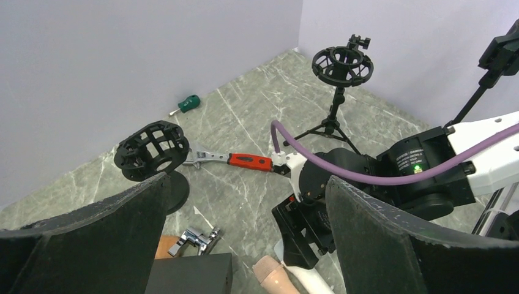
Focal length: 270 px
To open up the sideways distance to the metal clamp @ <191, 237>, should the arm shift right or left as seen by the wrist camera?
right

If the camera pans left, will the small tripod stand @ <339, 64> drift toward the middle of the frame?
no

